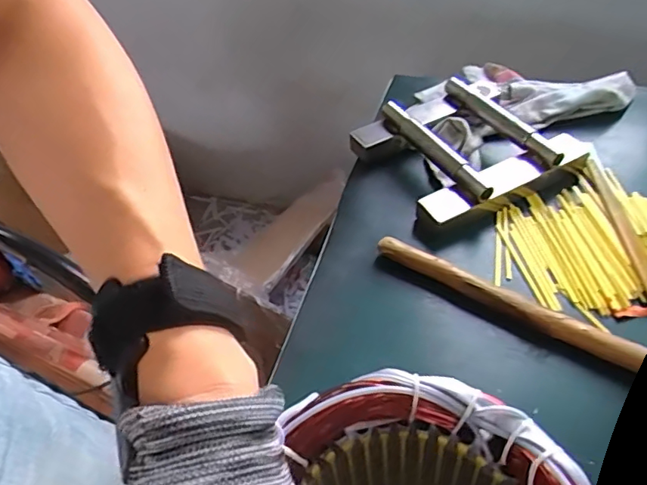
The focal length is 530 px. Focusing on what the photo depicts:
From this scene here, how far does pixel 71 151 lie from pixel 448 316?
35.2cm

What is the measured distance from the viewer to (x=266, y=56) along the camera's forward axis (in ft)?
5.182

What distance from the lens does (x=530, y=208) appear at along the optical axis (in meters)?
0.555

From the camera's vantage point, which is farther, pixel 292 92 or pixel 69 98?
pixel 292 92

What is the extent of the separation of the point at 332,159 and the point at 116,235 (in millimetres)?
1439

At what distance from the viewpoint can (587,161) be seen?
592 millimetres

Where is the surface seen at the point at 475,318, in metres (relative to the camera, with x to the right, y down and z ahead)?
(0.135, 0.067, 0.467)

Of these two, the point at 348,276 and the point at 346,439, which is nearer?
the point at 346,439

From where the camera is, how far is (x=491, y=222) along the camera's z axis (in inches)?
21.68

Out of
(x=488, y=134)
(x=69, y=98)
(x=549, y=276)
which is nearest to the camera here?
(x=69, y=98)

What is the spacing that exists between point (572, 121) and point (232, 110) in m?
1.253

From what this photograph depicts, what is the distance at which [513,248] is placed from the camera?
1.711 feet

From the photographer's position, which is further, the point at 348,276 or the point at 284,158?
the point at 284,158

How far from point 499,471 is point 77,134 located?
0.754ft

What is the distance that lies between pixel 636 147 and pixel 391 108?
0.314 metres

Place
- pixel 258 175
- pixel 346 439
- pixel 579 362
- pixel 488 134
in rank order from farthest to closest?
pixel 258 175 → pixel 488 134 → pixel 579 362 → pixel 346 439

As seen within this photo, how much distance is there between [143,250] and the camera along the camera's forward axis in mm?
198

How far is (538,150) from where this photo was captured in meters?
0.565

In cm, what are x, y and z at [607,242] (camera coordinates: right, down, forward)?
(27.5, 0.0, 50.9)

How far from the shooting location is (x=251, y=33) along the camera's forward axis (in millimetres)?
1553

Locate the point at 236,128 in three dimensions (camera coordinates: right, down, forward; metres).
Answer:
(-0.294, -0.386, 1.772)

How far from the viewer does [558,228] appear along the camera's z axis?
526mm

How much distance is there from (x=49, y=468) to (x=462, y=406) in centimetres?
32.8
